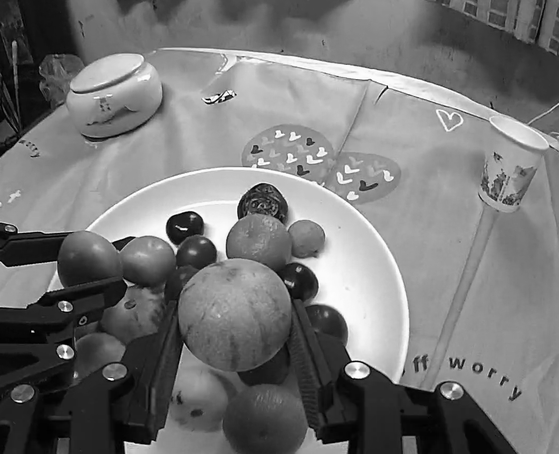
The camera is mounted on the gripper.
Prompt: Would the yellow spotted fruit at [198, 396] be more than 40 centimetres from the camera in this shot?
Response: No

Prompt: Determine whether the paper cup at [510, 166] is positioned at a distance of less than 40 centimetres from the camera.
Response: Yes

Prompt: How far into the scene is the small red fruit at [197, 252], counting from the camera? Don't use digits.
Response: Twenty-two centimetres

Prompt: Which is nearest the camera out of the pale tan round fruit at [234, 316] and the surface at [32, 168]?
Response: The pale tan round fruit at [234, 316]

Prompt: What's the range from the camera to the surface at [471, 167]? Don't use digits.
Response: Thirty-three centimetres

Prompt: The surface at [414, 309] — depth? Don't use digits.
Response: Twenty-three centimetres

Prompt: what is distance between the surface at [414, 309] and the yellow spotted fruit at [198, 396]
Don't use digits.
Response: Seventeen centimetres

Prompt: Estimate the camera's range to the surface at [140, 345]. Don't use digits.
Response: Eight centimetres

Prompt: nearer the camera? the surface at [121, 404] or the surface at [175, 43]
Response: The surface at [121, 404]

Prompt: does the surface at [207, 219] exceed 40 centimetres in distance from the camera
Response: No

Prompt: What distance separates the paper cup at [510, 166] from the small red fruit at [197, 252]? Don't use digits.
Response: Thirty centimetres

